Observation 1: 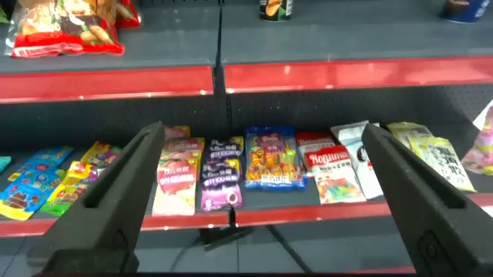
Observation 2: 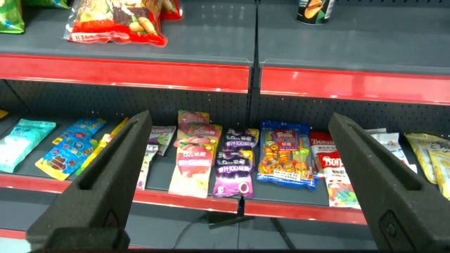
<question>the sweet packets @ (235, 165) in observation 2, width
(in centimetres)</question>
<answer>I'd say 11.3 cm.</answer>
